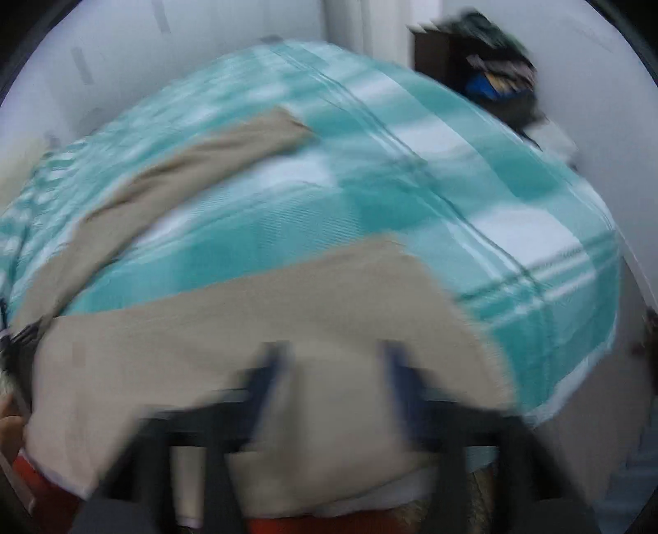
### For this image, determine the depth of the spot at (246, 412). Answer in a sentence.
From the look of it, the spot at (246, 412) is 7.2 centimetres from the camera.

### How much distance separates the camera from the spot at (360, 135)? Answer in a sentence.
Looking through the camera, the spot at (360, 135) is about 27.8 centimetres away.

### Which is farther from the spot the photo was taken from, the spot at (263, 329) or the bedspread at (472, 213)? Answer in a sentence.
Looking at the spot at (263, 329) and the bedspread at (472, 213), the one further back is the bedspread at (472, 213).

